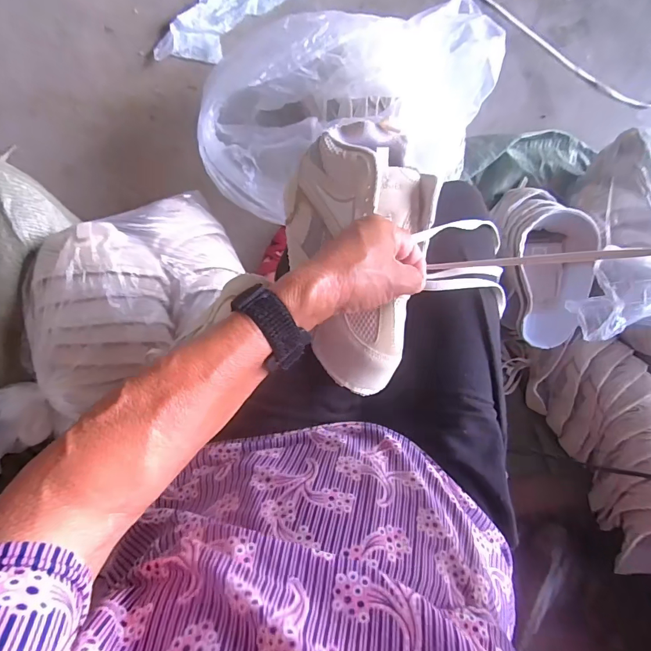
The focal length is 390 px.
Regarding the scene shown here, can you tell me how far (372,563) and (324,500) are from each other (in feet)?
0.166

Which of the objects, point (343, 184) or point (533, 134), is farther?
point (533, 134)

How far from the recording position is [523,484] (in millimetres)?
764

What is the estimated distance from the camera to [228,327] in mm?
240

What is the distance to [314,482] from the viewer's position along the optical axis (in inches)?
10.92

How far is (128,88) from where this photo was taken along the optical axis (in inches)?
30.60

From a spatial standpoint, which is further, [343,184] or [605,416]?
[605,416]

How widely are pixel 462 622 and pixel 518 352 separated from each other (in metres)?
0.638

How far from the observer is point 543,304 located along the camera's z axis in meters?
0.700

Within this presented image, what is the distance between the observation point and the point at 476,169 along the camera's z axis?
0.760 m

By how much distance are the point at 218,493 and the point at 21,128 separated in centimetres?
82.4

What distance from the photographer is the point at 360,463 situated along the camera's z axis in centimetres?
30.0

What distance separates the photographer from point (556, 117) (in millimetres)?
822

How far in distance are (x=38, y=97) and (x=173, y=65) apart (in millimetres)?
248

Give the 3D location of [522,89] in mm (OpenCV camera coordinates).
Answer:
(406, -477, 809)

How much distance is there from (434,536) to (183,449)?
174 millimetres

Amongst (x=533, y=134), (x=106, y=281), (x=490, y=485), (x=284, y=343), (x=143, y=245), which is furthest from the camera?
(x=533, y=134)

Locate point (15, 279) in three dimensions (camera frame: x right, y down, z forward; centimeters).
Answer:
(-40.9, -5.7, 56.2)

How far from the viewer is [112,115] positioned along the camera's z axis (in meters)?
0.778

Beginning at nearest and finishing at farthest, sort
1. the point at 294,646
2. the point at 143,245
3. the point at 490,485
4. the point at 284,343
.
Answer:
the point at 294,646, the point at 284,343, the point at 490,485, the point at 143,245

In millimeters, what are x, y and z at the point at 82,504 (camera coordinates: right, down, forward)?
(-117, 88, 196)

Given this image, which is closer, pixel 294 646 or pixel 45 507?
pixel 294 646

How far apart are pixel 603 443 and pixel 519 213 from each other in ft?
1.432
